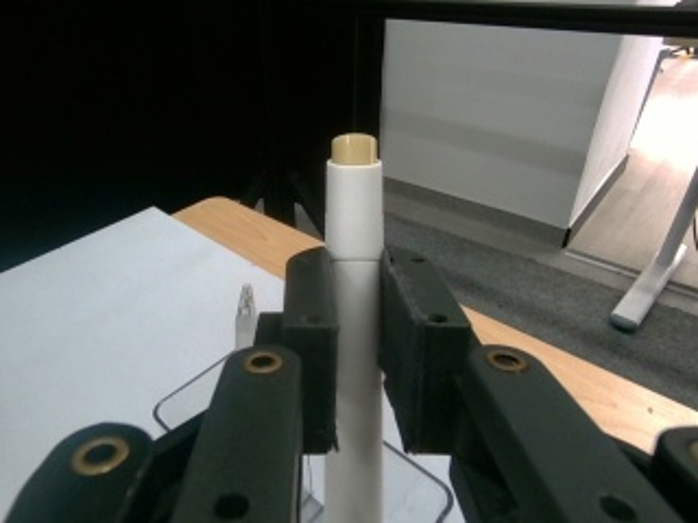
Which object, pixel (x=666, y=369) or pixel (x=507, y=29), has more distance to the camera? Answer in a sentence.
It's pixel (x=507, y=29).
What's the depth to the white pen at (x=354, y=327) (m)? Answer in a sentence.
I'd say 0.10 meters.
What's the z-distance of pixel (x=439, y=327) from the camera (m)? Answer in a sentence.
Pixel (x=439, y=327) sits about 0.08 meters away.
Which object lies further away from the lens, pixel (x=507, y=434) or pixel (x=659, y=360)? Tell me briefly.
pixel (x=659, y=360)
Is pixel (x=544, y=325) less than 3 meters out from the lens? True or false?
True
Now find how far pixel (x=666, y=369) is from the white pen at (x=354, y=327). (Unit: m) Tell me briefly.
Approximately 1.40 meters.
